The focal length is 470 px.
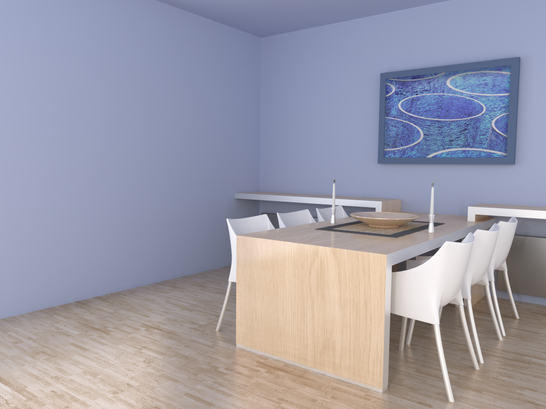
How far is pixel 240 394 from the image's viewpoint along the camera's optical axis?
2384 millimetres

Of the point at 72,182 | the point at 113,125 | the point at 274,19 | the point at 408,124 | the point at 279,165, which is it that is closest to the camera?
the point at 72,182

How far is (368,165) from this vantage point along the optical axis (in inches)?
194

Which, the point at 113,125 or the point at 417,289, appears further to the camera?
the point at 113,125

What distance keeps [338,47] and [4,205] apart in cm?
355

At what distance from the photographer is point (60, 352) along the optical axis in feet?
9.50

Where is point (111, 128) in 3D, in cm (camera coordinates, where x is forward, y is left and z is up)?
(415, 142, 67)

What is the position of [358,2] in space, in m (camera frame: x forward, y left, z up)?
(4.45, -0.80, 1.90)

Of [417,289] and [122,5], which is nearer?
[417,289]

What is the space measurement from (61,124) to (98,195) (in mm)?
663

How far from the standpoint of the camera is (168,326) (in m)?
3.38

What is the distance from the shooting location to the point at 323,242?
8.92ft

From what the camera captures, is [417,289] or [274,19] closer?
[417,289]

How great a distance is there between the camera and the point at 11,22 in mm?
3442

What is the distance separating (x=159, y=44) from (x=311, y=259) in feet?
9.57

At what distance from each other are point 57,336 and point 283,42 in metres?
3.94

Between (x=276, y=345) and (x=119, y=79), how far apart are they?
2.75 metres

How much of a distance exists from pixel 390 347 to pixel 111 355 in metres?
1.74

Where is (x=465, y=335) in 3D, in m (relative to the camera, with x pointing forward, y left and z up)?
(2.73, -1.11, -0.76)

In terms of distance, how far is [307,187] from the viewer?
541 centimetres

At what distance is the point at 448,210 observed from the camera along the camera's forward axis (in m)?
4.46

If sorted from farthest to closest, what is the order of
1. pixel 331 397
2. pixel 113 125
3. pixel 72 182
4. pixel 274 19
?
pixel 274 19 > pixel 113 125 > pixel 72 182 > pixel 331 397

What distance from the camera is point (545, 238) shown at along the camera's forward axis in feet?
12.9
